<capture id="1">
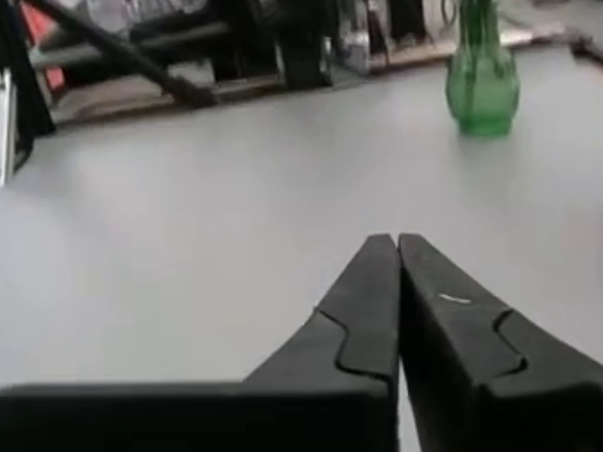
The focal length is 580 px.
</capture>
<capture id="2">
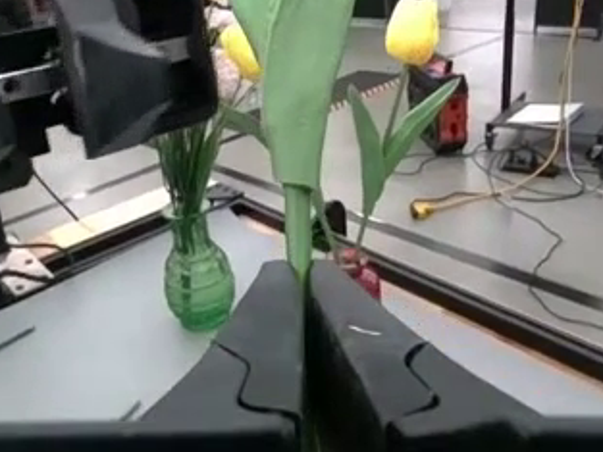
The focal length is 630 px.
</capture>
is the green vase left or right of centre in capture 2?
Left.
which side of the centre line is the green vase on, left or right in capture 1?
Right.
